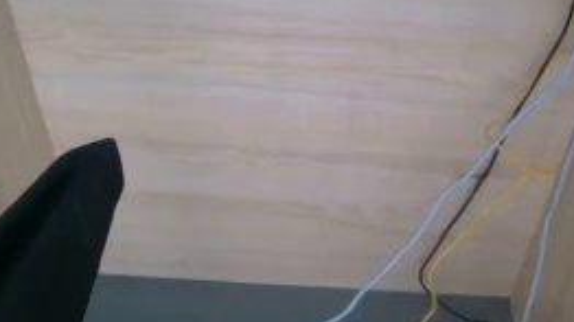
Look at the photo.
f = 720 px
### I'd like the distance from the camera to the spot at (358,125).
About 101.9 cm.

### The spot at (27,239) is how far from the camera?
About 10.6 cm.

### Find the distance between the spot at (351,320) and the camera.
About 120.8 cm.

